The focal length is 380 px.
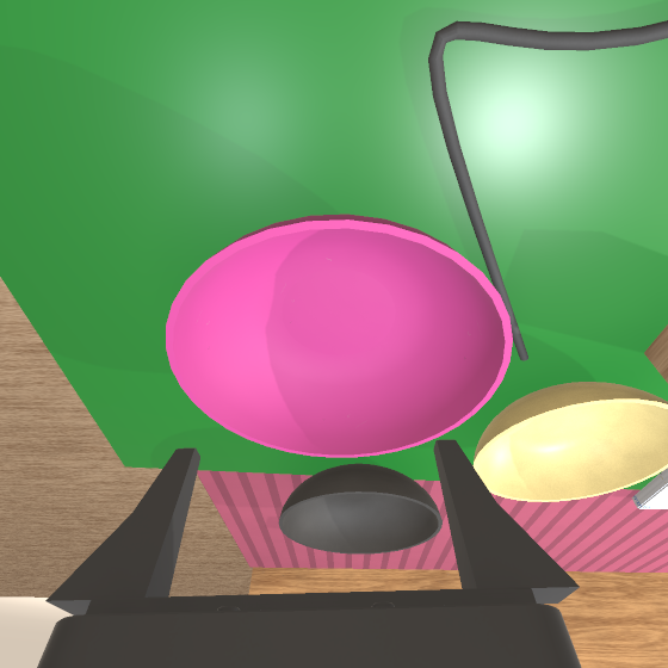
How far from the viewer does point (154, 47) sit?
0.410ft

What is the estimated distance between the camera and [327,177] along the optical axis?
153 mm

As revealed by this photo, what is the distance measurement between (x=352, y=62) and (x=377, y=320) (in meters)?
0.112

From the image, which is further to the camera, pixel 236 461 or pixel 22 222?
pixel 236 461

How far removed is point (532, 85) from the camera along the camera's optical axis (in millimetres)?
130

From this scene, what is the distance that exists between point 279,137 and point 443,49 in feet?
0.202

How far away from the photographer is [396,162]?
149 millimetres

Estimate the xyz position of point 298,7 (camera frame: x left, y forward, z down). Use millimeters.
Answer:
(11, 118, -101)

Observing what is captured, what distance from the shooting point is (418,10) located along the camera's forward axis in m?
0.118

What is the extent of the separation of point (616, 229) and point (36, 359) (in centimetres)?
175.7

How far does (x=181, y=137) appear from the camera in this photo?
14.4cm

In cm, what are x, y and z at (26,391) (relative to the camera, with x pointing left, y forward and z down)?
(125.0, 155.2, 23.5)

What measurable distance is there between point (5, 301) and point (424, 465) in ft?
4.813

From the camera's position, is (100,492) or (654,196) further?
(100,492)

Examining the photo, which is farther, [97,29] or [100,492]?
[100,492]

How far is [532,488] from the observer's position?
27.7 centimetres

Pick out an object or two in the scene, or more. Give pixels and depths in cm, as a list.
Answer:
- bowl (339,336): 20.8 cm

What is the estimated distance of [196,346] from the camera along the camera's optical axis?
0.583ft
